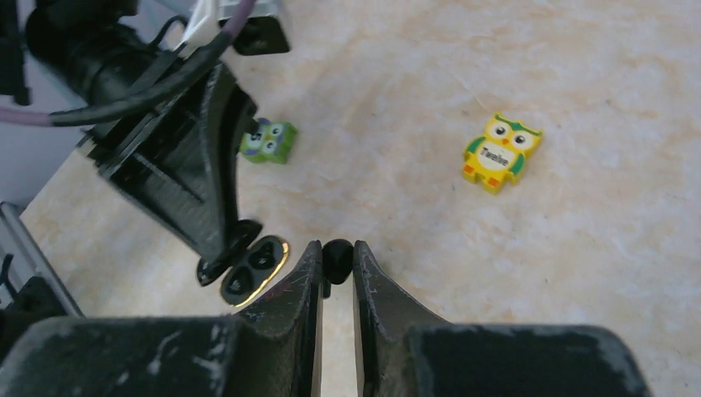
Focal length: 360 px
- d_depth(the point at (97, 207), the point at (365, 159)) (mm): 130
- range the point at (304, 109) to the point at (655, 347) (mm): 402
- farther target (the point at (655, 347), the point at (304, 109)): point at (304, 109)
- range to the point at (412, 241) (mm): 338
